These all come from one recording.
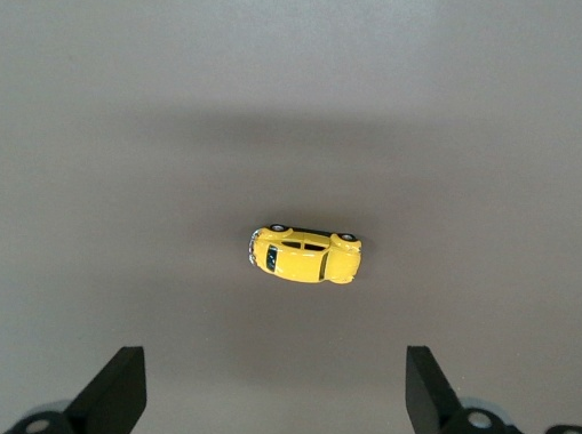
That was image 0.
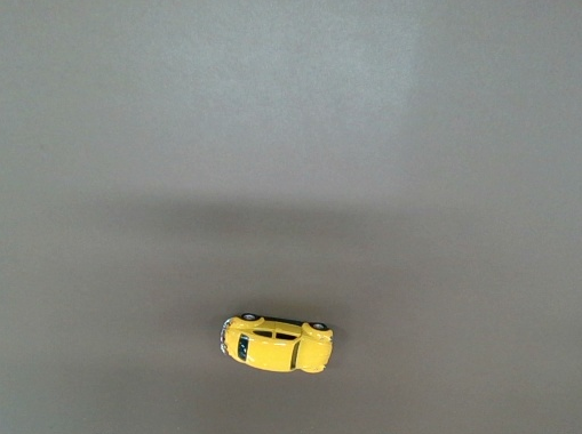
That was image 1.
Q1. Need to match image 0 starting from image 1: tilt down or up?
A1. Down

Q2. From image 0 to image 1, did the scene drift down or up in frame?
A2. Down

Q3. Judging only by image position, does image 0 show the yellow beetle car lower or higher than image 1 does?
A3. Higher

